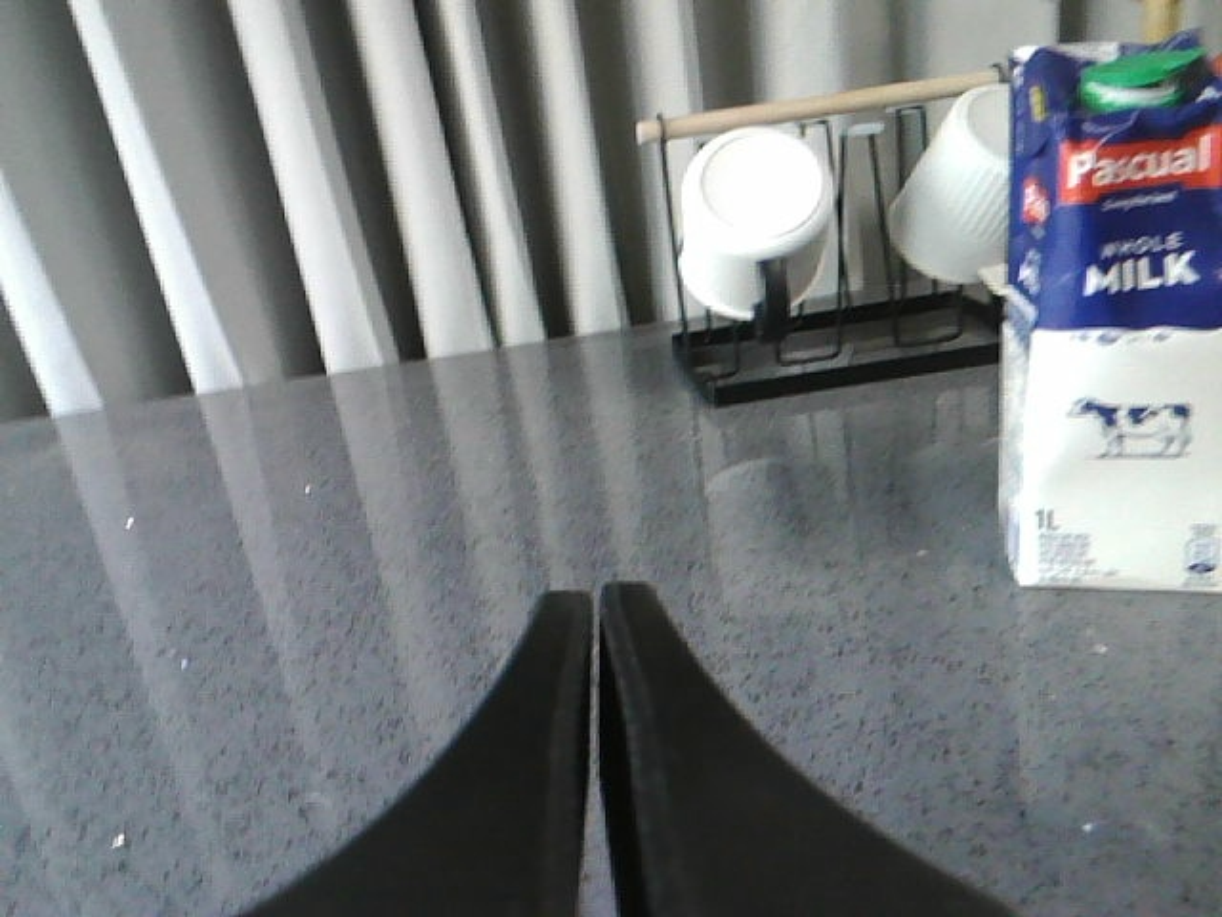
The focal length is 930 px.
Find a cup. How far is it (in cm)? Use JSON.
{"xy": [948, 211], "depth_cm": 56.7}
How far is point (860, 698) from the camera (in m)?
0.329
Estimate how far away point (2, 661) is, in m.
0.424
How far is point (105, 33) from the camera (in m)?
0.664
